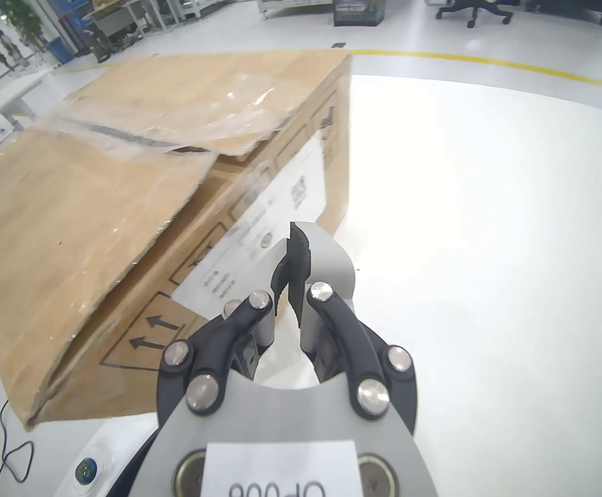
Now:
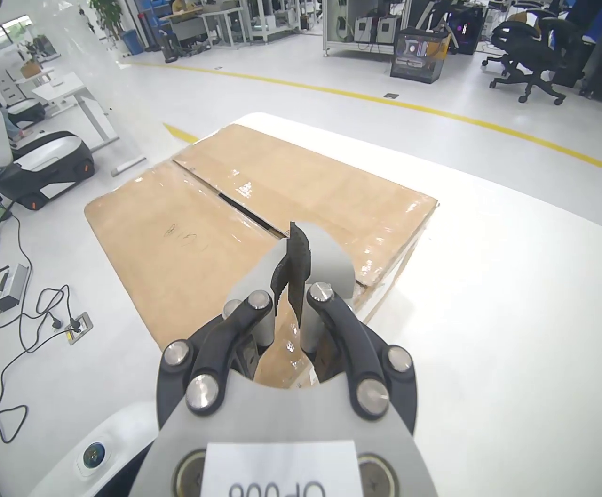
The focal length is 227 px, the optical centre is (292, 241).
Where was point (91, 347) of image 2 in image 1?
hidden
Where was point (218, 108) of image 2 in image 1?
hidden
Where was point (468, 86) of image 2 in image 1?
[415, 21]
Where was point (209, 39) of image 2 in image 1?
[139, 28]
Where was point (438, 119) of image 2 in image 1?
[391, 60]
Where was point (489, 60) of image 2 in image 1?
out of view
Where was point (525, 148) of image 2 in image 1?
[483, 71]
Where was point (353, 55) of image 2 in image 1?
[293, 12]
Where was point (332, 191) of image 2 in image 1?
[217, 75]
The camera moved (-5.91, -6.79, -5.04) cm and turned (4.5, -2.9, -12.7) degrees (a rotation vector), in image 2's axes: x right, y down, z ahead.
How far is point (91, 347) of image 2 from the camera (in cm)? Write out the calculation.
In image 1: hidden, so can't triangulate
Depth by eye ≈ 91.9 cm
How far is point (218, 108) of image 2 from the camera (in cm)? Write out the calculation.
In image 1: hidden, so can't triangulate
Depth by eye ≈ 233.8 cm
